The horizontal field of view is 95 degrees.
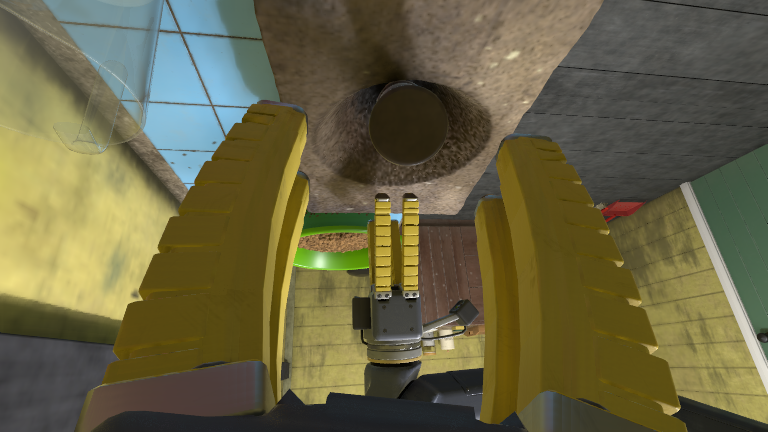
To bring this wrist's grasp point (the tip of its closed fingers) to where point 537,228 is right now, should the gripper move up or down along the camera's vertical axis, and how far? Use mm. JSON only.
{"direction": "down", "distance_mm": 21}

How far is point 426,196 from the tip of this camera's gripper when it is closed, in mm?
316

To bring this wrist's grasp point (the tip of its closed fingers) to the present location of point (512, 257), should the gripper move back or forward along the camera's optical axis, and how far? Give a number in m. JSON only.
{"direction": "back", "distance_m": 0.019}

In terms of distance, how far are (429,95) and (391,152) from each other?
28mm

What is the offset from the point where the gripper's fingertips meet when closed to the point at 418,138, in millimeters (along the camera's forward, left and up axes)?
(3, -8, 15)

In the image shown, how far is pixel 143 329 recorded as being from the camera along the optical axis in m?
0.06

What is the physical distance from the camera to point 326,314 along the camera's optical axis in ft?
9.27

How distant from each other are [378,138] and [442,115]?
0.092 feet

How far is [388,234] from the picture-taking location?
1.223 ft

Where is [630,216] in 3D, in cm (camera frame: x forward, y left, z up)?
(289.0, -201.8, -0.4)

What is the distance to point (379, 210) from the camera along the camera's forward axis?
0.37 m

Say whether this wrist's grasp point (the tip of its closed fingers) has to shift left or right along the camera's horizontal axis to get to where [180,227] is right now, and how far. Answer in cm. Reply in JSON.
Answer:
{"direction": "left", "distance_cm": 5.2}

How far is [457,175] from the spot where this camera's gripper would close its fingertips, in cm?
27.8

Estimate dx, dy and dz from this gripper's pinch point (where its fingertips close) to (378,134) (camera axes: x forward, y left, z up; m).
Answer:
(0.002, 0.008, 0.016)

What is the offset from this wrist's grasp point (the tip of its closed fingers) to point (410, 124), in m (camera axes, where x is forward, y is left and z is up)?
(0.001, -0.005, 0.020)

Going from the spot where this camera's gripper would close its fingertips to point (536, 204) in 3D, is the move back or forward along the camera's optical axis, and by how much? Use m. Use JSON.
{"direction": "back", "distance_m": 0.042}

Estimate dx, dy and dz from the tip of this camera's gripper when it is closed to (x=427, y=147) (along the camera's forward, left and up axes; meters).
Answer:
(0.004, -0.012, 0.011)

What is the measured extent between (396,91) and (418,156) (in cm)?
2.8

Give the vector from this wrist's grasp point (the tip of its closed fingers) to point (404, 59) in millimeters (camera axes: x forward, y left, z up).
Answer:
(103, -8, 92)

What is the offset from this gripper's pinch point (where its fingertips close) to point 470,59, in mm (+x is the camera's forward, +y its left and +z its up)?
(105, -56, 93)
